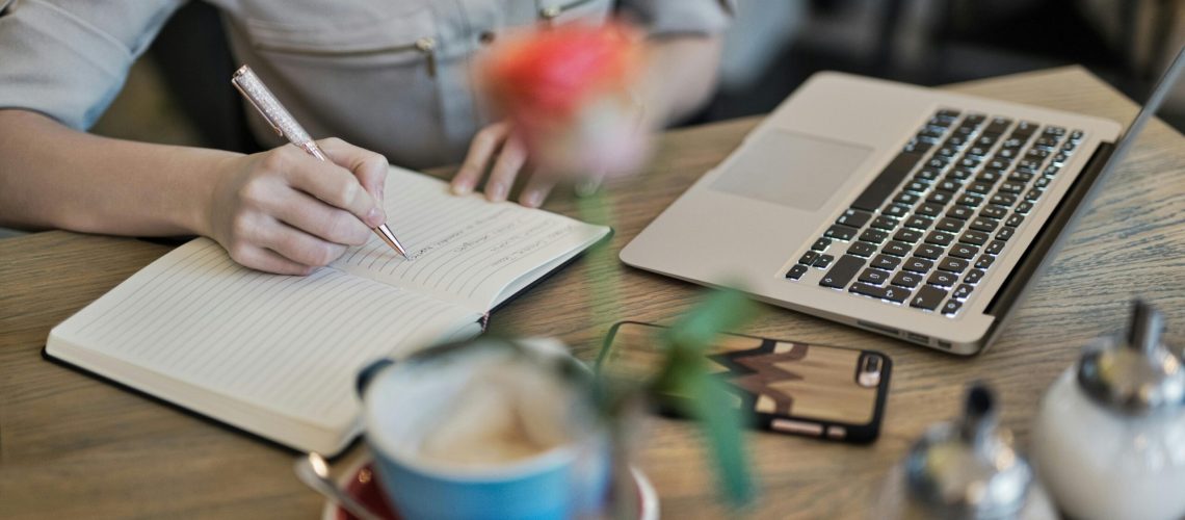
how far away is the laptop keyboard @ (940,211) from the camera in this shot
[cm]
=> 97.9 cm.
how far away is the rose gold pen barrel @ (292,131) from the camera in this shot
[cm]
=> 95.2 cm.
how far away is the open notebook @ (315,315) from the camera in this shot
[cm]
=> 90.0 cm.
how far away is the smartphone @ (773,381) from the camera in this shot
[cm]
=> 83.6 cm.
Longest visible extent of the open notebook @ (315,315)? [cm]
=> 31.2 cm.
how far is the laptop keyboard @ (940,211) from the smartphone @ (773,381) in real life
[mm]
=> 204 mm.
